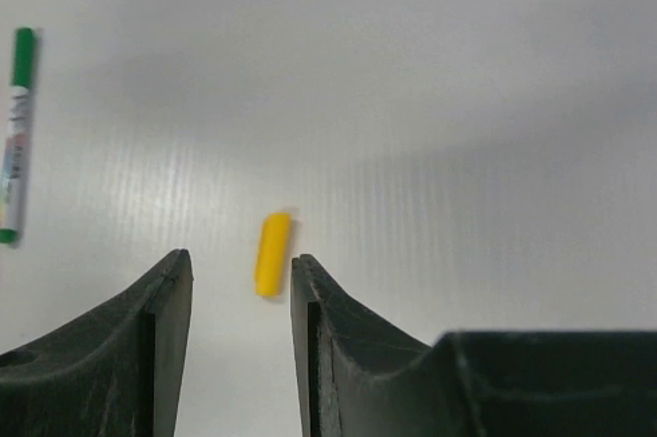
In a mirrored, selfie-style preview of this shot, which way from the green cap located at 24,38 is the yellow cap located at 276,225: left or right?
left
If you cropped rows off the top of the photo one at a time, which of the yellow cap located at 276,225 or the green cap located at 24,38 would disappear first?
the green cap
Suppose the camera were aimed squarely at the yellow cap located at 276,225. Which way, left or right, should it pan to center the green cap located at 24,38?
left
